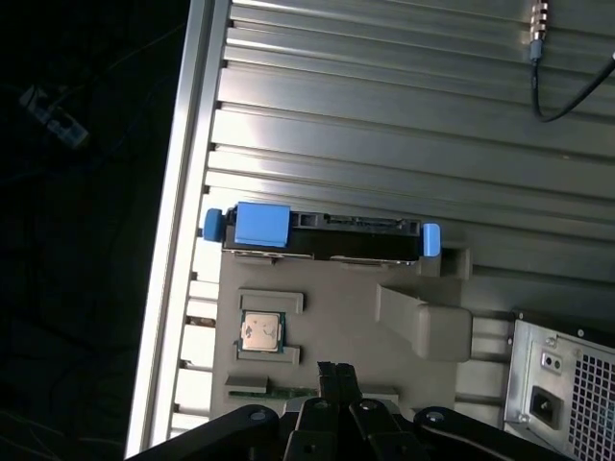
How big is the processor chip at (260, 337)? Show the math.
Actual size: about 3.2 cm
Opposite edges: (260, 351), (262, 312)
Size in the image = sqrt((262 - 260)^2 + (351 - 312)^2) = 39 px
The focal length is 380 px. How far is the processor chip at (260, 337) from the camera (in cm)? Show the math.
Depth = focal length * actual size / size in the image = 380 * 3.2 / 39 = 31.2 cm
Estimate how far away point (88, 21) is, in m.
1.175
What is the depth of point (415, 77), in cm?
35.7
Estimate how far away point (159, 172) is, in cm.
115.9
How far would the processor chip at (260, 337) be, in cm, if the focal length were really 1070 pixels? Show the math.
Depth = focal length * actual size / size in the image = 1070 * 3.2 / 39 = 87.8 cm
